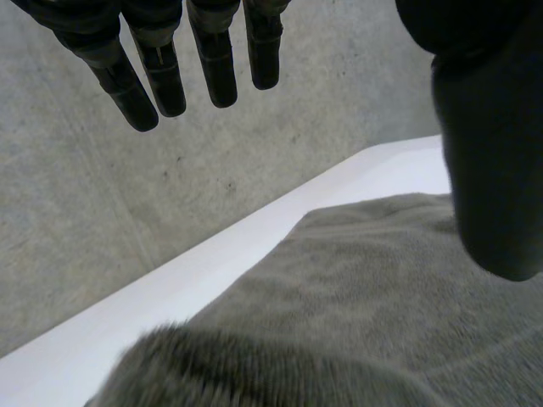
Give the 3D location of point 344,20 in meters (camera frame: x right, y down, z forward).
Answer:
(0.188, -0.488, 0.869)

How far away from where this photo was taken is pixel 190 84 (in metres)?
0.65

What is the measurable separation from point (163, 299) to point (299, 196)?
0.36 m

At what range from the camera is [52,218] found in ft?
1.74

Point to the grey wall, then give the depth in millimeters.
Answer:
[170, 187], 635 millimeters

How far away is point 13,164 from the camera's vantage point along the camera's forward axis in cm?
50.2

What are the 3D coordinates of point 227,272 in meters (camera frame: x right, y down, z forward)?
(-0.063, 0.093, 0.469)

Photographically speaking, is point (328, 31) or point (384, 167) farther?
point (328, 31)

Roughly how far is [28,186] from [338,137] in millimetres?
674

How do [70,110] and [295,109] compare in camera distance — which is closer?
[70,110]

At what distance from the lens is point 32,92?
0.51m

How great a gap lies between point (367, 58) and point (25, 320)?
0.97 metres

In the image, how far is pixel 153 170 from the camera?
61.8cm

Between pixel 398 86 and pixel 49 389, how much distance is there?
1055 mm

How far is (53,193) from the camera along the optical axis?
20.89 inches

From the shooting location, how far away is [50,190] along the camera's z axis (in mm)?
528

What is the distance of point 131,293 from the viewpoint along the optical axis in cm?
54.0

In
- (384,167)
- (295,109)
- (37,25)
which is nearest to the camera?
(37,25)
